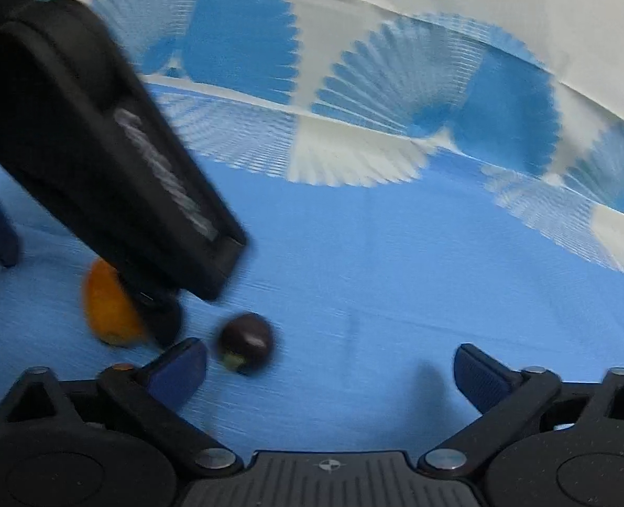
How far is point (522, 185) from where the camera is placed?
35.3 centimetres

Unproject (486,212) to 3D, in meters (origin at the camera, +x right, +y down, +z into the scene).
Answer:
(0.139, -0.033, 0.292)

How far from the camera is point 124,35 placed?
1.133ft

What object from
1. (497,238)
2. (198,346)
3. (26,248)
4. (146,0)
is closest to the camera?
(198,346)

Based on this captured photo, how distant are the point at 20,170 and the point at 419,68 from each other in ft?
1.212

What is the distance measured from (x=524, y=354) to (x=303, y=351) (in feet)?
0.376

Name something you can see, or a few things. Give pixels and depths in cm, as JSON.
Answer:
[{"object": "dark fruit", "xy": [247, 335], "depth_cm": 14.2}]

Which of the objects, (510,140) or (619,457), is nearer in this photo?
(619,457)

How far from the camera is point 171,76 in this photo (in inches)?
14.54

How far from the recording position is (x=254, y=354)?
0.463 feet

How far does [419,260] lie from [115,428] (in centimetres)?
18.7

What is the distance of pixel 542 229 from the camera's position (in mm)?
293

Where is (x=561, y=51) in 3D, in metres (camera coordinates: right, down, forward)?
(0.269, -0.223, 0.323)

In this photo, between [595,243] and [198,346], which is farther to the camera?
[595,243]

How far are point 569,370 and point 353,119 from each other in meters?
0.305

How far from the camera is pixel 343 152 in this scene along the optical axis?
1.059 feet

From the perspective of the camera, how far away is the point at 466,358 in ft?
0.394

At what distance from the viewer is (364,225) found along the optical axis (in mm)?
243
